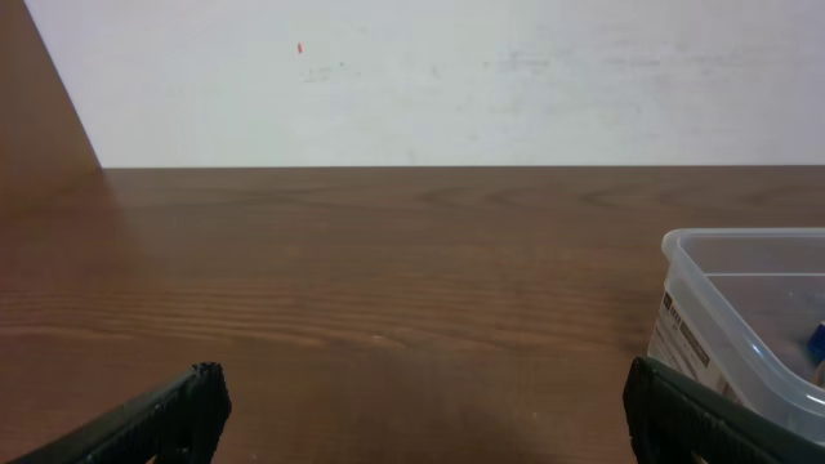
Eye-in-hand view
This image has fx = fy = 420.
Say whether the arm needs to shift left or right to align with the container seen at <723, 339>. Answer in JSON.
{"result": "right"}
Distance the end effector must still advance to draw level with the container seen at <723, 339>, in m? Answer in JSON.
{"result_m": 0.086}
